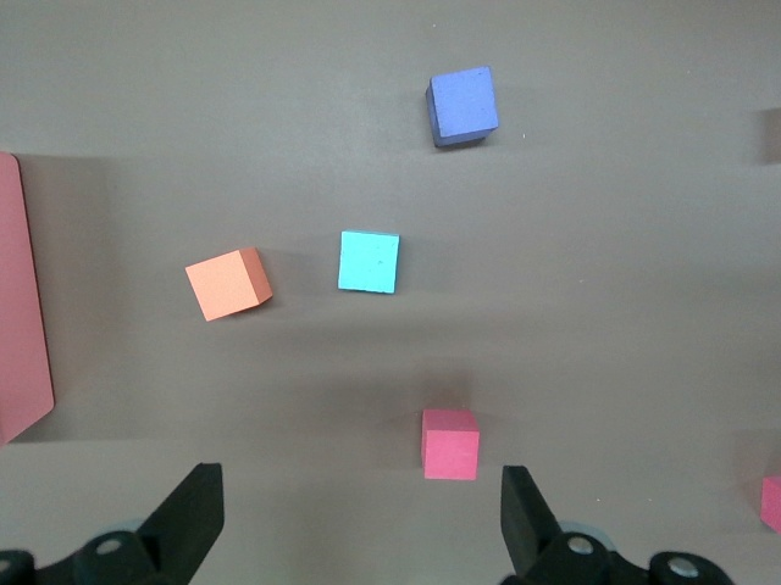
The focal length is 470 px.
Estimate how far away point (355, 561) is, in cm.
61.1
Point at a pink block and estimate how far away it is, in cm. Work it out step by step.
Position in the image: (452, 433)
Opposite edges: (450, 411), (450, 479)
Size in pixels = 479 − 411 = 68 px
True size ≈ 7.6 cm
Depth = focal length × true size ÷ size in pixels = 470 × 7.6 ÷ 68 = 52.5 cm
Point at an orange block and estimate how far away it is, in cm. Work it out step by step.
Position in the image: (228, 283)
Opposite edges: (196, 294), (263, 272)
Size in pixels = √((263 − 196)² + (294 − 272)²) = 71 px
True size ≈ 7.4 cm
Depth = focal length × true size ÷ size in pixels = 470 × 7.4 ÷ 71 = 49.0 cm
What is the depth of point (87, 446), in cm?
57.9
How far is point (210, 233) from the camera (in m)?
0.54
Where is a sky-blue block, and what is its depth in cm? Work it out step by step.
Position in the image: (370, 255)
Opposite edges: (366, 290), (371, 233)
Size in pixels = √((371 − 366)² + (290 − 233)²) = 57 px
True size ≈ 5.8 cm
Depth = focal length × true size ÷ size in pixels = 470 × 5.8 ÷ 57 = 47.8 cm
